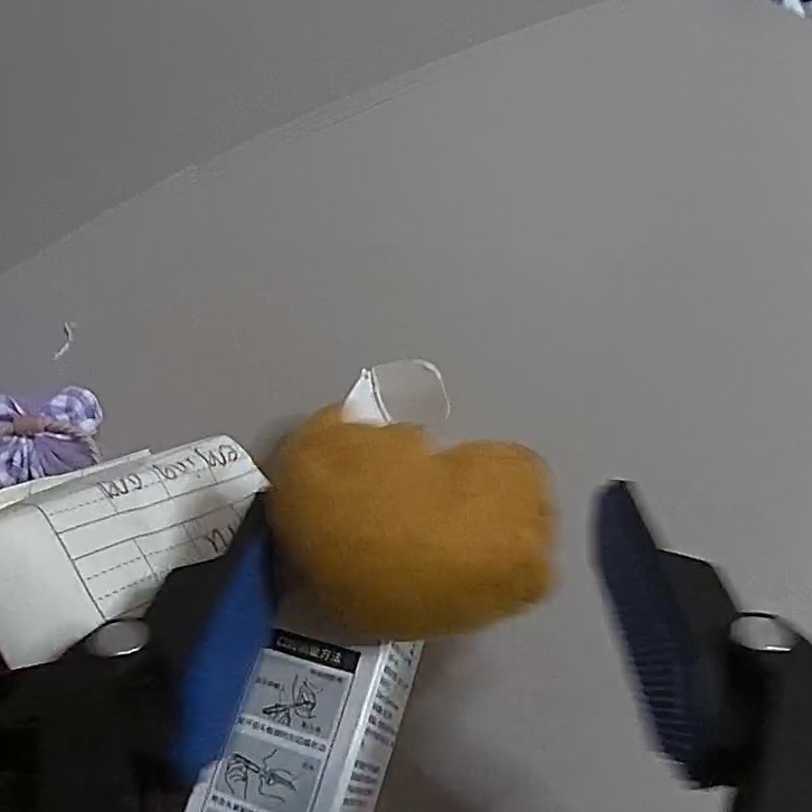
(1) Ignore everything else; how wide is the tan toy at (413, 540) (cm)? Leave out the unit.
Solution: 4.5
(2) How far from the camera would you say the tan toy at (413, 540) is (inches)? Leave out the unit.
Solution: 3.8
